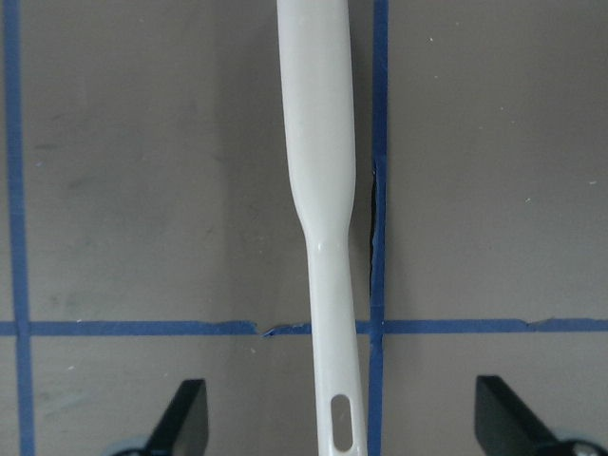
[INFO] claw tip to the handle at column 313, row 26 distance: 20cm
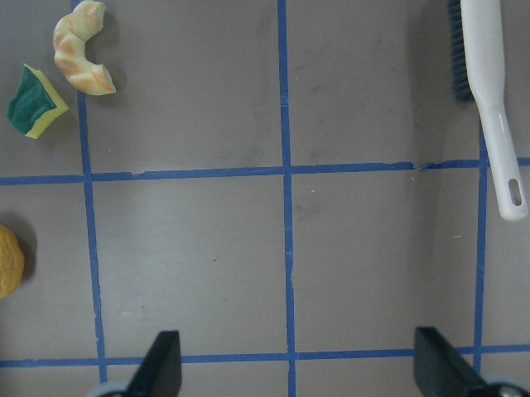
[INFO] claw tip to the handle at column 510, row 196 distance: 33cm
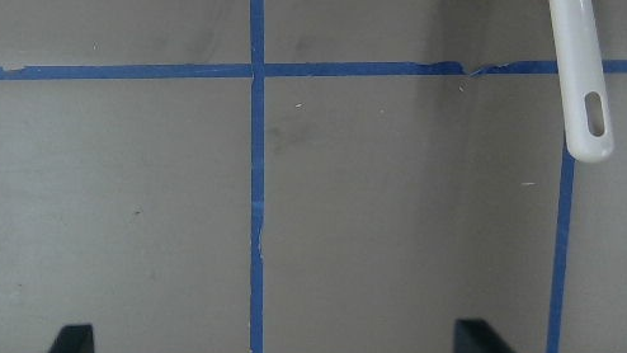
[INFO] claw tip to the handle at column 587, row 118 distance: 30cm
